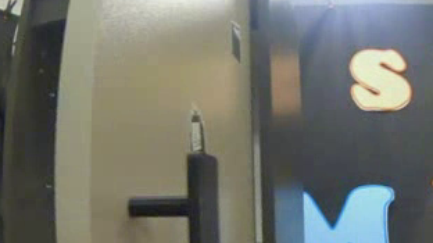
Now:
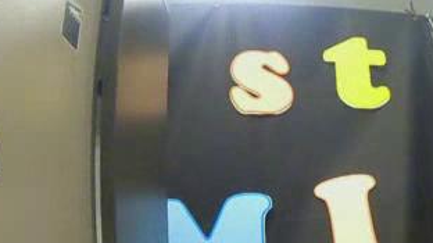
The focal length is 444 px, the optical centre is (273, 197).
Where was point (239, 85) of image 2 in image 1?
[359, 83]
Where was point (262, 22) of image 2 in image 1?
[377, 21]
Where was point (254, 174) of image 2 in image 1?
[377, 167]
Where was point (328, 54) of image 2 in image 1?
out of view
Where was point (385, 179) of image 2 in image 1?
out of view
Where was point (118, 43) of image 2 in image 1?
[269, 55]
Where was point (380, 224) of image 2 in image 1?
out of view
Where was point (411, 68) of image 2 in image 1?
out of view
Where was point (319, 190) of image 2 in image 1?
out of view
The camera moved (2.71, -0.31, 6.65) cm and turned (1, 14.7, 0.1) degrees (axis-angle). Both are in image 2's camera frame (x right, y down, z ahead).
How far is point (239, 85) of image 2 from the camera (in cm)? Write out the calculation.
Match in image 1: (359, 83)
Lens distortion: too large to triangulate
Depth by eye ≈ 121.2 cm
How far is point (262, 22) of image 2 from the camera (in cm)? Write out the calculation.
Match in image 1: (377, 21)
Lens distortion: too large to triangulate
Depth by eye ≈ 128.8 cm
